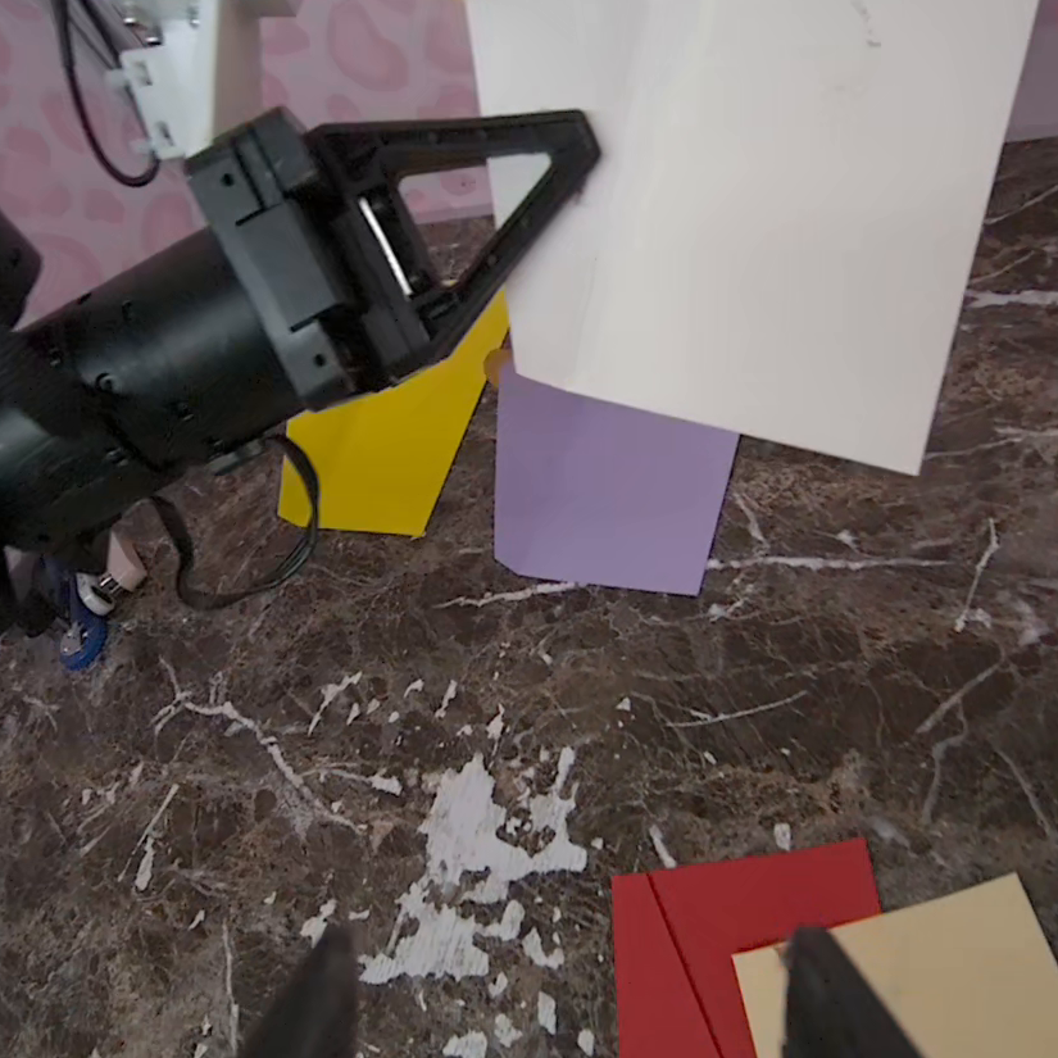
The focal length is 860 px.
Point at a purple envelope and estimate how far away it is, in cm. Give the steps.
Pixel: (612, 477)
Endpoints: (496, 464), (717, 522)
Apparent span = sqrt((717 - 496)^2 + (522 - 464)^2) = 228 px
True span ≈ 13.7 cm
Depth = focal length * true span / apparent span = 860 * 13.7 / 228 = 51.7 cm
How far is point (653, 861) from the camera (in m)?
0.379
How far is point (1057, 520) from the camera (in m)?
0.385
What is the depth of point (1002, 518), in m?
0.396
